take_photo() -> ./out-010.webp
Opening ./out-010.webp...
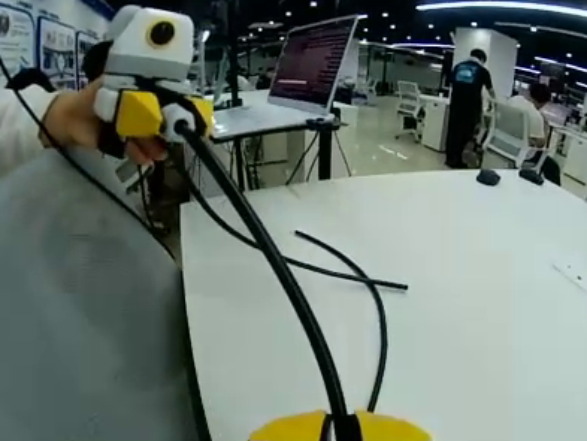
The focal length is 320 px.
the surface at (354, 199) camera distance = 64.1 cm
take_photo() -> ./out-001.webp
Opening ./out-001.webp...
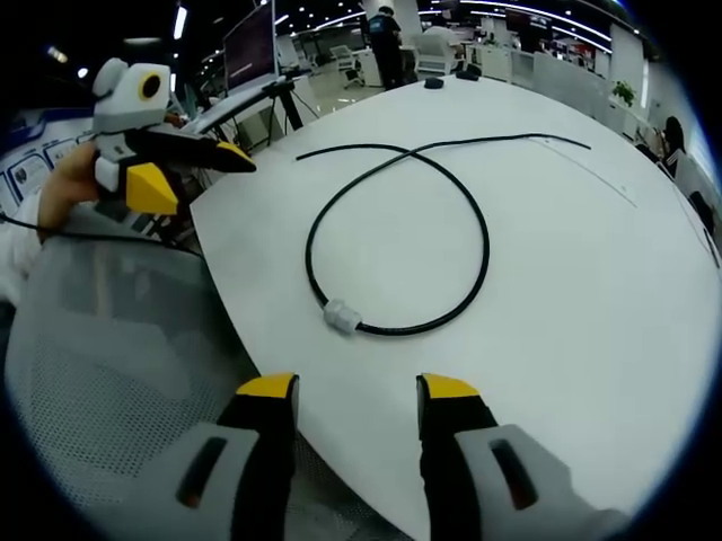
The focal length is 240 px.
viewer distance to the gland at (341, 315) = 19.1 cm
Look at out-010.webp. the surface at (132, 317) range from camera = 28.1 cm
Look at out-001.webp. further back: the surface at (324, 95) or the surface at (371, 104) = the surface at (324, 95)
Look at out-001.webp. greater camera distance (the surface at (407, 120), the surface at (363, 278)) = the surface at (407, 120)
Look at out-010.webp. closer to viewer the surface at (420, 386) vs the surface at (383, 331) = the surface at (420, 386)
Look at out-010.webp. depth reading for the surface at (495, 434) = 18.7 cm
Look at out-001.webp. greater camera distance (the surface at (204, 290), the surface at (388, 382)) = the surface at (204, 290)
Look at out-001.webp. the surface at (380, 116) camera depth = 46.0 cm
